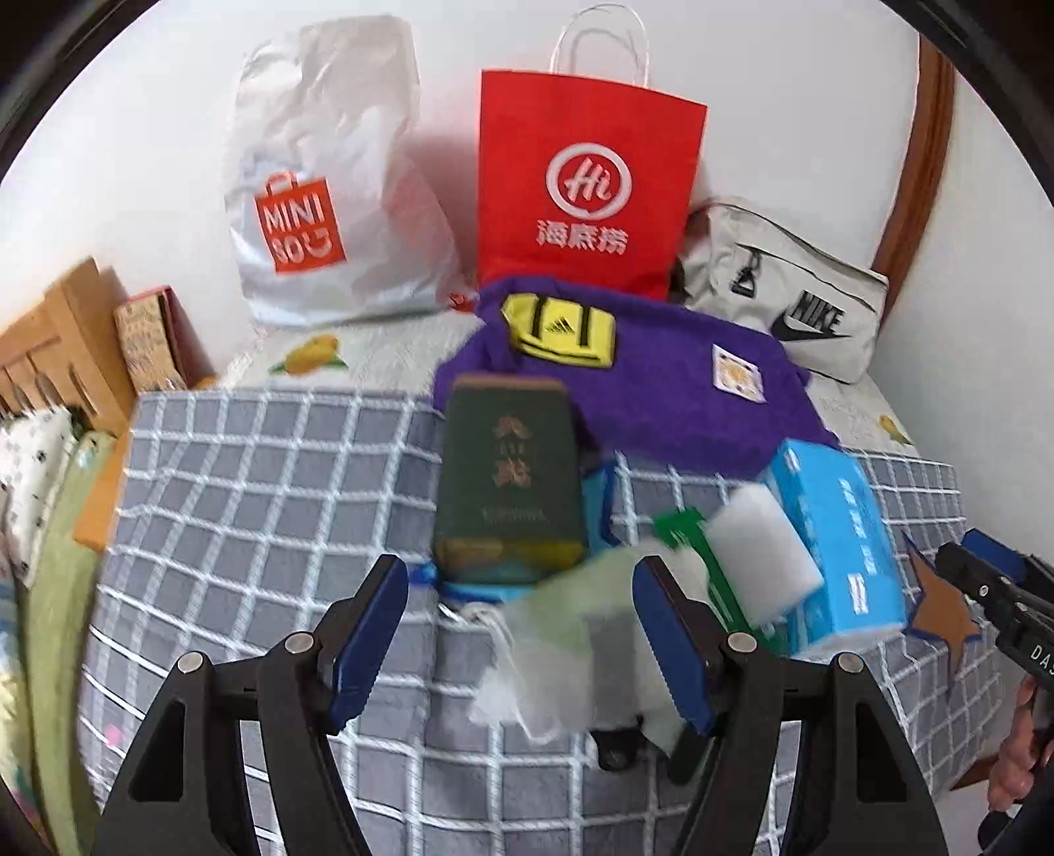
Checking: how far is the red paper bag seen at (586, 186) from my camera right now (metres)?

0.34 m

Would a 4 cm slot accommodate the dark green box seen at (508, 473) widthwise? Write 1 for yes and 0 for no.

0

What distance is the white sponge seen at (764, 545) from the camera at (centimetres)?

21 cm

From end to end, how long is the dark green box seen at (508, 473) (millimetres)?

130 mm

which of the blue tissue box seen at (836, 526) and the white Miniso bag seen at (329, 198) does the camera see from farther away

The white Miniso bag

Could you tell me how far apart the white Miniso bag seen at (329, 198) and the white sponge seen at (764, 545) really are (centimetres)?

42 cm

